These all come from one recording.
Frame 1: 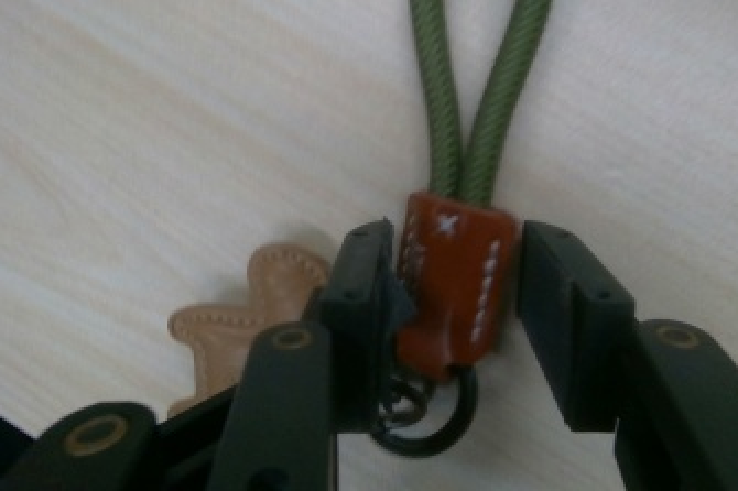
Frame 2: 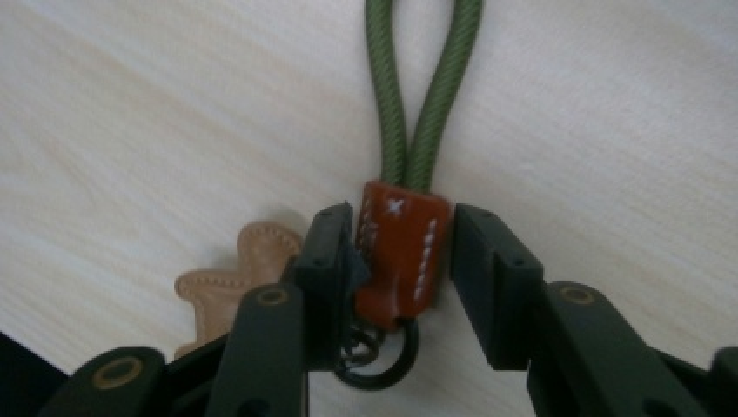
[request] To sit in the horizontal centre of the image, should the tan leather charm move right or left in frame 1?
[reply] right
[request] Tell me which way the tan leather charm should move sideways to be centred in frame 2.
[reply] right
